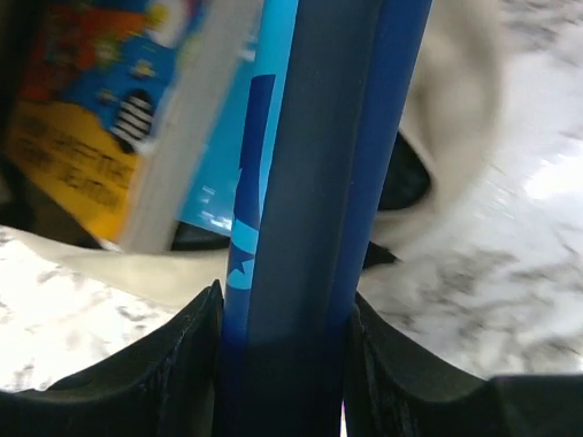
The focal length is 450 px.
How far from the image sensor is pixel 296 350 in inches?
3.91

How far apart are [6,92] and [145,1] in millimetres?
112

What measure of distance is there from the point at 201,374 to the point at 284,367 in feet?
0.06

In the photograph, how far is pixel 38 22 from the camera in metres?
0.26

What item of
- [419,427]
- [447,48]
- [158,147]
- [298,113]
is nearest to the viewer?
[419,427]

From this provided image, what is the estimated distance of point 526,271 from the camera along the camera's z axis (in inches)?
8.89

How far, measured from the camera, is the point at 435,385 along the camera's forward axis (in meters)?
0.07

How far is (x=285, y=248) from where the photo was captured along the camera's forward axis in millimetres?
96

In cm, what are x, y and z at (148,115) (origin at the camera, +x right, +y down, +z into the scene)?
(-6.5, -4.7, 20.9)

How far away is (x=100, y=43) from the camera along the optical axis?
228 millimetres

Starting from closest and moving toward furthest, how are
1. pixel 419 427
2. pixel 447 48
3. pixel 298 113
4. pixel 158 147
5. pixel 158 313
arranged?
pixel 419 427 → pixel 298 113 → pixel 158 147 → pixel 447 48 → pixel 158 313

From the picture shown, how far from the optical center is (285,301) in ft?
0.32

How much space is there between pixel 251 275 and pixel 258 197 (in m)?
0.02

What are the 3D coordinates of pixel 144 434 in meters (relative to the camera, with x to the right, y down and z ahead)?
(-0.021, 0.031, 0.064)

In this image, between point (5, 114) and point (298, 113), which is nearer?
point (298, 113)

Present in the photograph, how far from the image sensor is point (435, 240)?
24.8 cm

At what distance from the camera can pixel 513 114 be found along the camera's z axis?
233 mm

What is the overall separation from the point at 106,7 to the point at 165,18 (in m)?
0.04

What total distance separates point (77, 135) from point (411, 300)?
20.0 centimetres

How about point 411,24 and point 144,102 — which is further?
point 144,102

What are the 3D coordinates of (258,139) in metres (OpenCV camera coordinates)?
(-0.007, -0.017, 0.098)

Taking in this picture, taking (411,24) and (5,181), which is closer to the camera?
(411,24)

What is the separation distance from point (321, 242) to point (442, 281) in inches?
6.66
